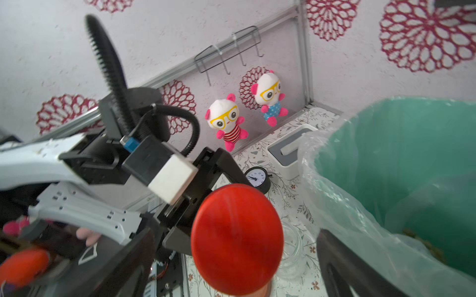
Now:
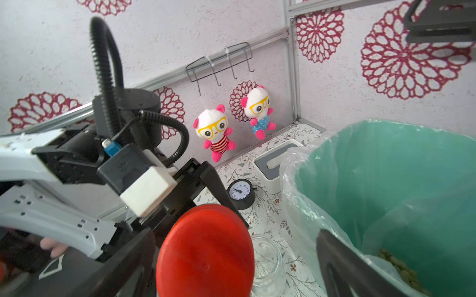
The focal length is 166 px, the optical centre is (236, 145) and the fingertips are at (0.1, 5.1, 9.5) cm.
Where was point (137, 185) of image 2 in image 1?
[162, 174]
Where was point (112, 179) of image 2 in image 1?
[138, 171]
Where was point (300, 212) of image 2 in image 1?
[323, 195]
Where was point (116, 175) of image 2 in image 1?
[141, 167]
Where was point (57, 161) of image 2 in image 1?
[80, 166]
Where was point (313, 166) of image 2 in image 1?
[333, 150]
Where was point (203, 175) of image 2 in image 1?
[220, 162]
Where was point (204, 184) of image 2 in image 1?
[221, 171]
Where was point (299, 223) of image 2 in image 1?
[321, 206]
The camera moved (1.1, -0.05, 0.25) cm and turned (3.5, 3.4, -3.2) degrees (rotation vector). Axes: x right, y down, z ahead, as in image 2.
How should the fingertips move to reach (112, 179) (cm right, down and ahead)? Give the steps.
In image 1: (138, 171)
Lens distortion: small
Corrected for the turn = (138, 171) rotated by (-3.5, -3.4, 3.2) degrees = (121, 177)
Shift in x = 121 - 112 = 9 px, too small to triangulate
Depth ≈ 11.9 cm
Right of the camera ≈ -8.8 cm
Down from the camera ≈ 2.3 cm
Offset = (right, down, depth) - fingertips = (-8.8, 2.3, 11.9) - (0.1, 5.1, 9.5) = (-8.9, -2.8, 2.4) cm
Is that point where the fingertips would close? no
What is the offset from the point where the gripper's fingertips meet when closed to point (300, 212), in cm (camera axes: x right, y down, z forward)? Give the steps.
In image 1: (323, 195)
Lens distortion: small
Corrected for the turn = (323, 195) rotated by (-3.5, -3.4, 3.2) degrees = (309, 209)
Shift in x = 309 - 300 = 9 px, too small to triangulate
Depth ≈ 18.4 cm
Right of the camera ≈ 7.2 cm
Down from the camera ≈ 6.9 cm
Offset = (right, down, depth) - fingertips = (7.2, 6.9, 18.4) - (0.1, 5.1, 9.5) = (7.1, 1.8, 8.9) cm
Is that point where the fingertips would close? no
